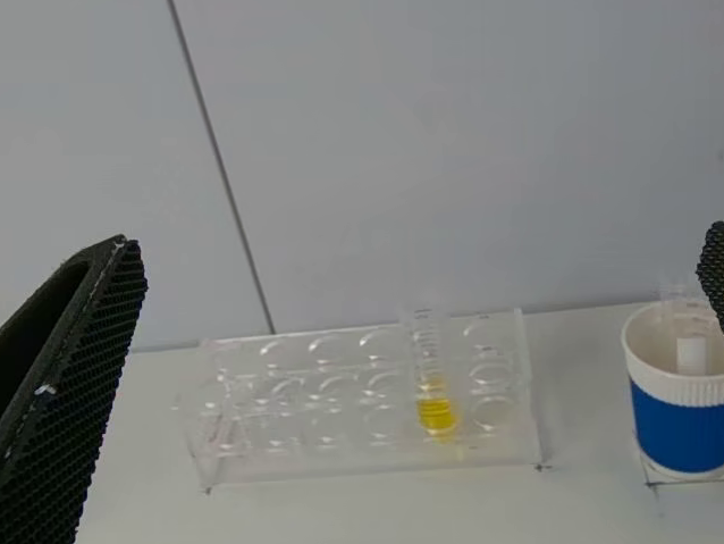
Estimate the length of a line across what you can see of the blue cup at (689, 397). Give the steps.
True span ≈ 11.3 cm
Endpoints: (674, 299), (702, 480)
Span in pixels = √((702 − 674)² + (480 − 299)²) = 183 px
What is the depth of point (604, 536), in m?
0.43
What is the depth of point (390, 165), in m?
0.57
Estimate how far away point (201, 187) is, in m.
0.59
